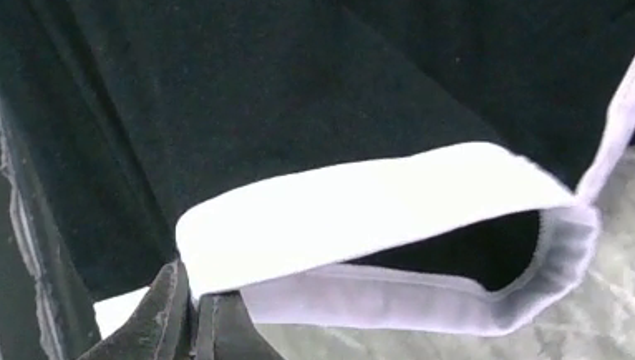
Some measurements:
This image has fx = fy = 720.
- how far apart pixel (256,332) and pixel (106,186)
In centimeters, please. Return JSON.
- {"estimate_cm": 8}
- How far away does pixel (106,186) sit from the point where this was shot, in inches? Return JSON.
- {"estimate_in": 7}
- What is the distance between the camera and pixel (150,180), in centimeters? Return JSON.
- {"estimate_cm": 16}
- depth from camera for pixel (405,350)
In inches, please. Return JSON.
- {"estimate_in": 14}
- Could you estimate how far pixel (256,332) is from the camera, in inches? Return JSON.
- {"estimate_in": 4}
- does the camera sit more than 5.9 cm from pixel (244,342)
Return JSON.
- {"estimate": true}
